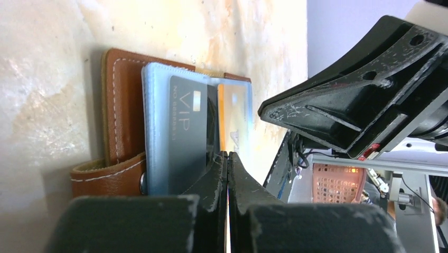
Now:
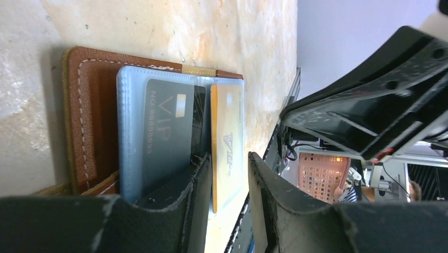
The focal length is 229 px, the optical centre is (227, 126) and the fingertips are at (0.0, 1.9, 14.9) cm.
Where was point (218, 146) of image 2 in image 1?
[226, 141]
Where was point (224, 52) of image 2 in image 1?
[233, 57]
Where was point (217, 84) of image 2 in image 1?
[224, 83]
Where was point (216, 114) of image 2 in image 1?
[223, 111]
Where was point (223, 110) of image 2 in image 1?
[229, 108]
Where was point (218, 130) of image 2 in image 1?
[225, 126]
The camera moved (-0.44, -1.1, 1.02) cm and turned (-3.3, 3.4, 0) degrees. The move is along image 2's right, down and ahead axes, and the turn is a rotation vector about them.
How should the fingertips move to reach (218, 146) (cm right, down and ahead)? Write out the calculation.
In image 1: (226, 141)
Lens distortion: small
With the camera's turn undone = (226, 141) rotated by (3.3, -3.4, 0) degrees = (212, 128)
Disparity in y = 128 - 146 = -18 px
Pixels from centre = 128 - 126 = 2 px
Depth = (focal length * move down - pixels from centre * move ahead) / disparity = (229 * (-1.1) - 2 * 1.02) / (-18) = (-251.9 - 2.04) / (-18) = -253.94 / (-18) = 14.1 cm
Right of the camera = (x - centre x) * depth / focal length = (218 - 227) * 14.1 / 229 = -0.6 cm
Down from the camera = (y - centre y) * depth / focal length = (146 - 126) * 14.1 / 229 = 1.2 cm
Offset = (right, down, depth) - fingertips = (-0.6, 1.2, 14.1) - (0.0, 1.9, 14.9) = (-0.6, -0.7, -0.8) cm
Would the fingertips close on that exact spot? maybe
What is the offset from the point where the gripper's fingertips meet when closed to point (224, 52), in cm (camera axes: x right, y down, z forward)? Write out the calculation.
In image 1: (233, 57)
Lens distortion: small
With the camera's turn undone = (233, 57) rotated by (3.3, -3.4, 0) degrees = (219, 42)
Disparity in y = 42 - 52 = -10 px
Pixels from centre = 42 - 126 = -84 px
Depth = (focal length * move down - pixels from centre * move ahead) / disparity = (229 * (-1.1) - (-84) * 1.02) / (-10) = (-251.9 - (-85.68)) / (-10) = -166.22 / (-10) = 16.6 cm
Right of the camera = (x - centre x) * depth / focal length = (224 - 227) * 16.6 / 229 = -0.2 cm
Down from the camera = (y - centre y) * depth / focal length = (52 - 126) * 16.6 / 229 = -5.4 cm
Offset = (right, down, depth) - fingertips = (-0.2, -5.4, 16.6) - (0.0, 1.9, 14.9) = (-0.2, -7.3, 1.7) cm
Would the fingertips close on that exact spot? no
